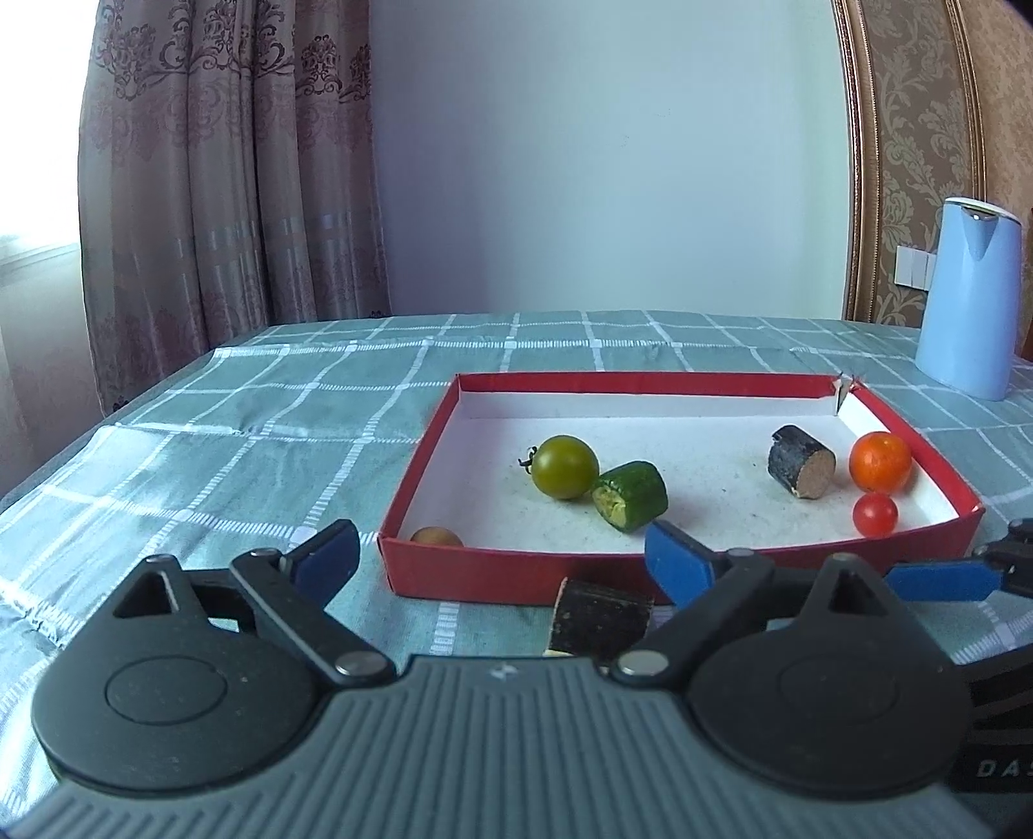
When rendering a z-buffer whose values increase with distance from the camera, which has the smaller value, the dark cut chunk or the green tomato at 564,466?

the dark cut chunk

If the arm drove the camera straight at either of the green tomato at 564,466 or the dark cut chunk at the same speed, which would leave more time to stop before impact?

the green tomato

